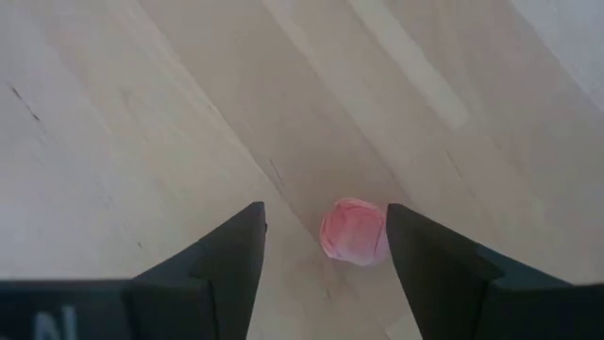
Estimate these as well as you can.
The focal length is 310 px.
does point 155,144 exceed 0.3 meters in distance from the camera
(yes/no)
no

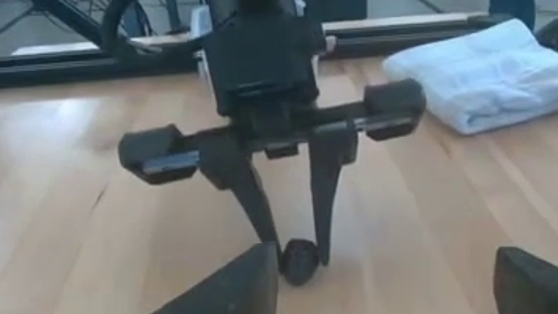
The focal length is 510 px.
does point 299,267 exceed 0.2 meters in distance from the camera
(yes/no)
yes

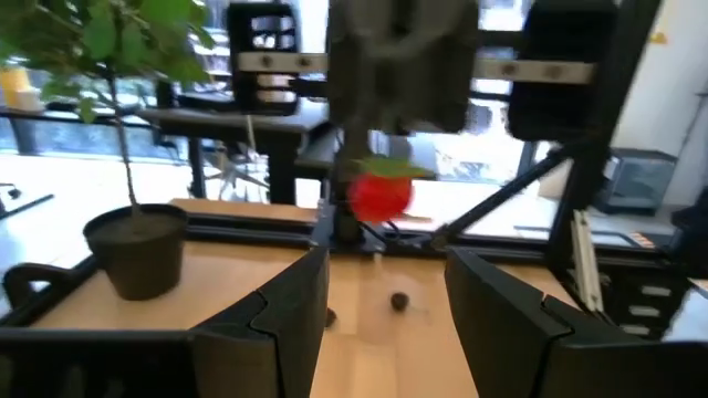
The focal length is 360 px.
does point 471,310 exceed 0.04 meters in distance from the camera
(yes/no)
yes

